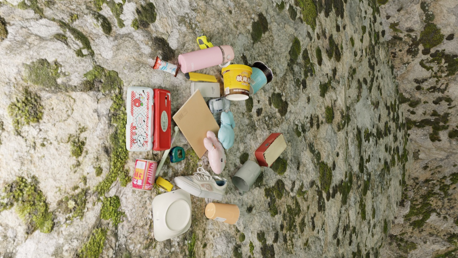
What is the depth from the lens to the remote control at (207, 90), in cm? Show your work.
Edges: (190, 89), (220, 90)
Physical span across the line of sight ≈ 11.0 cm
Span in the image = √((220 - 190)² + (90 - 89)²) = 30 px
Focal length ≈ 330 px
Depth = focal length · physical span / span in the image = 330 · 11.0 / 30 = 121.0 cm
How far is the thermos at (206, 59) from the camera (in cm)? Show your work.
Edges: (179, 64), (233, 51)
Physical span across the line of sight ≈ 20.0 cm
Span in the image = √((233 - 179)² + (64 - 51)²) = 56 px
Depth = focal length · physical span / span in the image = 330 · 20.0 / 56 = 117.9 cm
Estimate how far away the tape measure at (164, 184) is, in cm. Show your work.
Edges: (156, 179), (172, 189)
Physical span across the line of sight ≈ 6.1 cm
Span in the image = √((172 - 156)² + (189 - 179)²) = 19 px
Depth = focal length · physical span / span in the image = 330 · 6.1 / 19 = 105.9 cm
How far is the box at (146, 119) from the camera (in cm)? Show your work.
Edges: (146, 87), (146, 151)
Physical span across the line of sight ≈ 20.2 cm
Span in the image = 151 - 87 = 64 px
Depth = focal length · physical span / span in the image = 330 · 20.2 / 64 = 104.2 cm
